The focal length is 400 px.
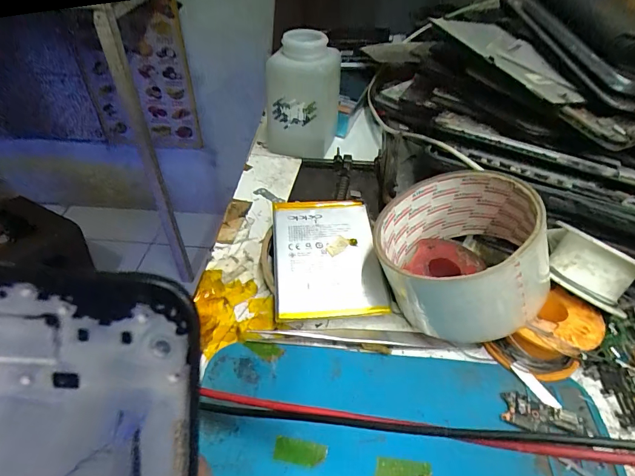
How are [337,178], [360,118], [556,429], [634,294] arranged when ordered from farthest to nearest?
1. [360,118]
2. [337,178]
3. [634,294]
4. [556,429]

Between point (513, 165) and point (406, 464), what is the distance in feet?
0.63

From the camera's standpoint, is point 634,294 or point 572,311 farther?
point 634,294

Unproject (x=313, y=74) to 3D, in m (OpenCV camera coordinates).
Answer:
(-0.003, -0.130, 0.315)

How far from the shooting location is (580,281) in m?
0.21

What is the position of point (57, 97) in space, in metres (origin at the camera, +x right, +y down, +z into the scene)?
(-0.940, -0.510, 1.438)

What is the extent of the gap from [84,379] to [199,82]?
4.431ft

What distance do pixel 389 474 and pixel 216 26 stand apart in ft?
2.49

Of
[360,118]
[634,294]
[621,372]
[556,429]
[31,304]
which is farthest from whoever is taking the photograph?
[360,118]

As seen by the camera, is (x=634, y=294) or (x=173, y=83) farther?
(x=173, y=83)

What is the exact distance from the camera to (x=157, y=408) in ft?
0.24

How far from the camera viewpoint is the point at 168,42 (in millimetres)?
1303

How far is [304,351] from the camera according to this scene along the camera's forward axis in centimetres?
21.3

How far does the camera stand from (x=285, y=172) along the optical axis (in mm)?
337

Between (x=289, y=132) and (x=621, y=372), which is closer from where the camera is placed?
(x=621, y=372)

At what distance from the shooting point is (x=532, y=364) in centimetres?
21.0

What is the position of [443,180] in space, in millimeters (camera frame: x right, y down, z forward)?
(73, -33, 230)

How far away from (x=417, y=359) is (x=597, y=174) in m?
0.16

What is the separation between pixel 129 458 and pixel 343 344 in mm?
148

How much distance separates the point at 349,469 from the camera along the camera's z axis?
0.17m

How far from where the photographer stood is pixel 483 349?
21.9cm

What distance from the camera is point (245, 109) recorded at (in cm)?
103.9

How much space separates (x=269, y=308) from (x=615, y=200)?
0.723ft
